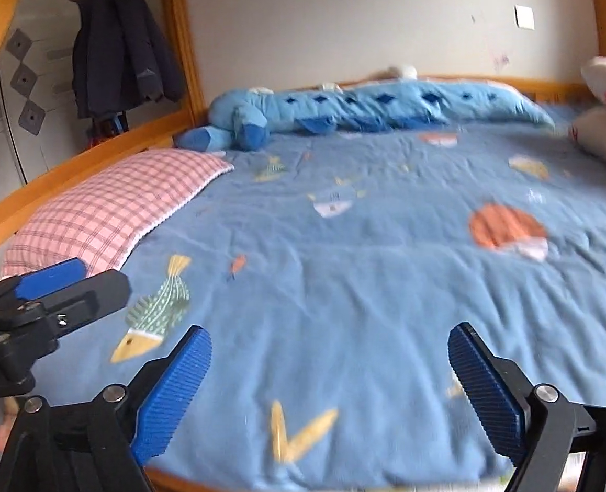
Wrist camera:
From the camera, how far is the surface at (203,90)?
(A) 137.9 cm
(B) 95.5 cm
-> (A)
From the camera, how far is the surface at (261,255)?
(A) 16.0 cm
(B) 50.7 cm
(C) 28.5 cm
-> (B)
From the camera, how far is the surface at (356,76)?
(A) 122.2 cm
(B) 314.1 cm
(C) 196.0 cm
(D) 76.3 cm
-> (A)
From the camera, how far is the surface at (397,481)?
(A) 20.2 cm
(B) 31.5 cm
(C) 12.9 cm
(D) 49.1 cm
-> (A)
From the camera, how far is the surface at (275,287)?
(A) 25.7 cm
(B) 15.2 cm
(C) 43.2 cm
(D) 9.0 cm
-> (C)
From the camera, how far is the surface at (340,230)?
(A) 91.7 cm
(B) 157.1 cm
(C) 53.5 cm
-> (C)
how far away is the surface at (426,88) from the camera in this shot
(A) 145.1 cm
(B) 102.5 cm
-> (B)
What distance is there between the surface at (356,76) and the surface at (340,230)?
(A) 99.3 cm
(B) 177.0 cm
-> (A)
